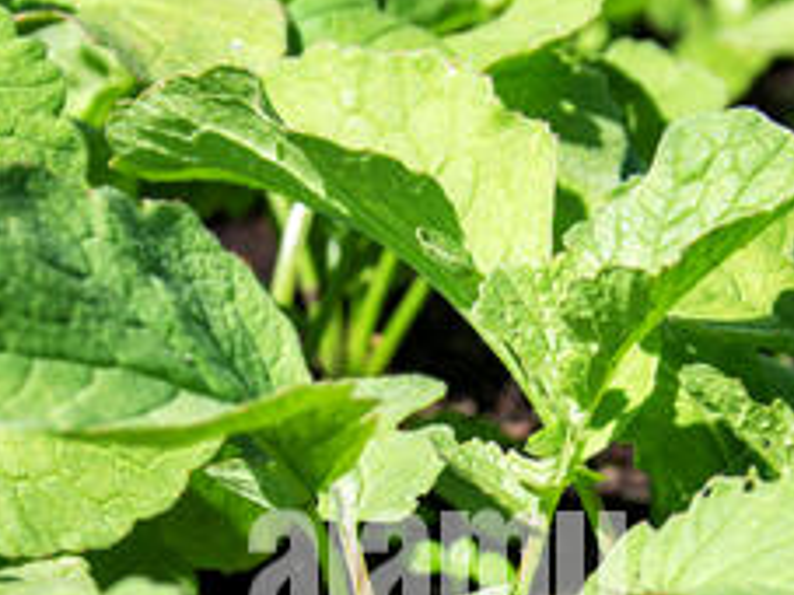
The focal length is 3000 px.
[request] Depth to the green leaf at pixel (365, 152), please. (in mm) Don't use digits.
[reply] four hundred ninety-seven millimetres
